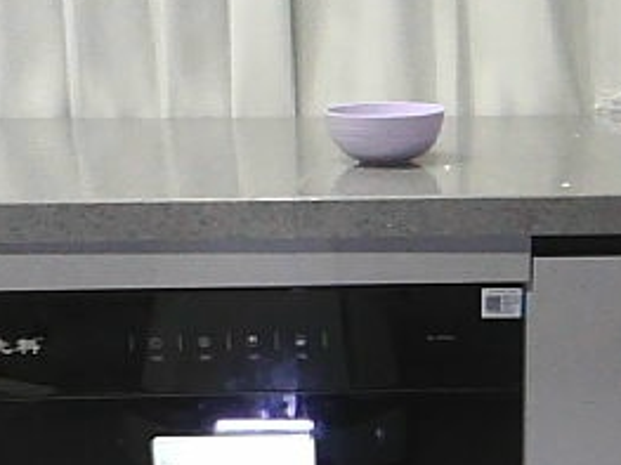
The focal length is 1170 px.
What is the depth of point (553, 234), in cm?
111.0
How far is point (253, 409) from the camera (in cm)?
117.6
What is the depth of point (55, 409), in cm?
116.9
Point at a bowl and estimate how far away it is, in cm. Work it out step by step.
Location: (388, 128)
Endpoints: (329, 133), (438, 133)
Size in the image = 438 − 329 = 109 px
True size ≈ 11.5 cm
Depth = focal length × true size / size in the image = 1170 × 11.5 / 109 = 123.4 cm
